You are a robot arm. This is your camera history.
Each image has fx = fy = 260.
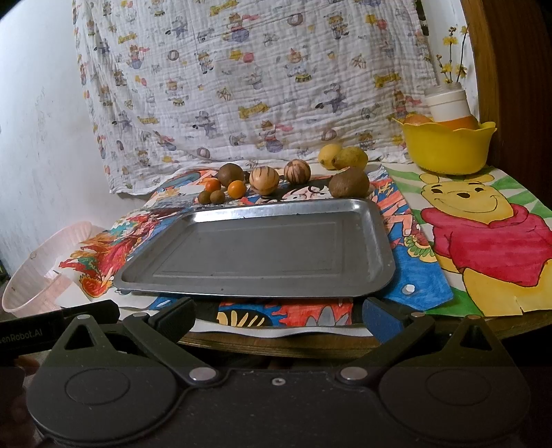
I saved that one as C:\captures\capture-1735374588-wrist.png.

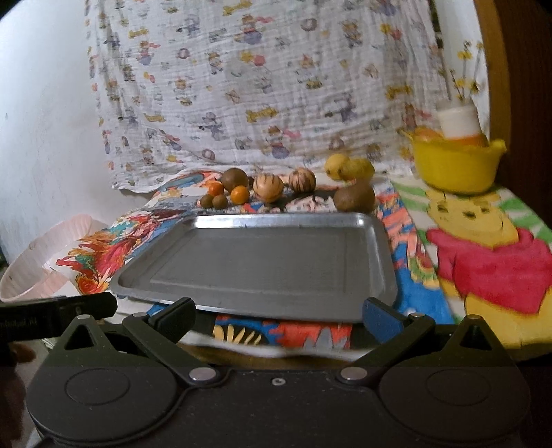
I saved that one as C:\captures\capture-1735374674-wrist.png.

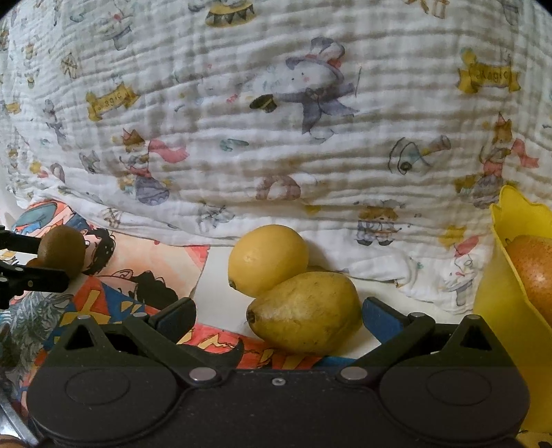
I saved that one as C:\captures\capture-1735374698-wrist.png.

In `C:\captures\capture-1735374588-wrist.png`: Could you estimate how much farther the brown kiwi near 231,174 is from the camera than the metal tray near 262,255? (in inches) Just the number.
9.2
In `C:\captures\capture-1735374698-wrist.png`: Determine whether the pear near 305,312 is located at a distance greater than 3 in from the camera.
Yep
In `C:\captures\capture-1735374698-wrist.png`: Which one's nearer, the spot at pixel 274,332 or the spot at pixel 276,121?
spot at pixel 274,332
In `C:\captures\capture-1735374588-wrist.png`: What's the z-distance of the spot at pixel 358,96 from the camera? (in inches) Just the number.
19.0
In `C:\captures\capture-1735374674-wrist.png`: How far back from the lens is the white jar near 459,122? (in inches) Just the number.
12.7
